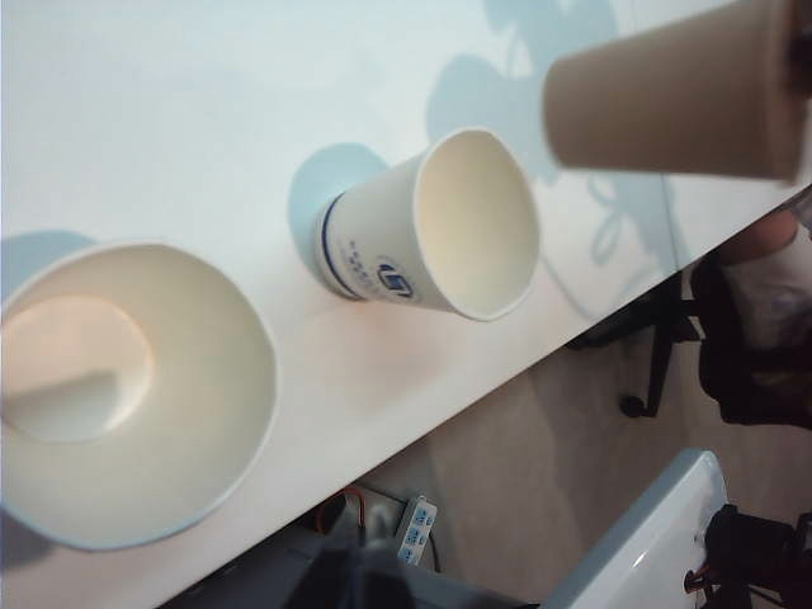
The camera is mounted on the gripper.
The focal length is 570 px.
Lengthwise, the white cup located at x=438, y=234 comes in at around 3.8 inches.
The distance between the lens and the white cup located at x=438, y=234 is 10.6 inches.
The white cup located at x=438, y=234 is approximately 2.7 inches in width.
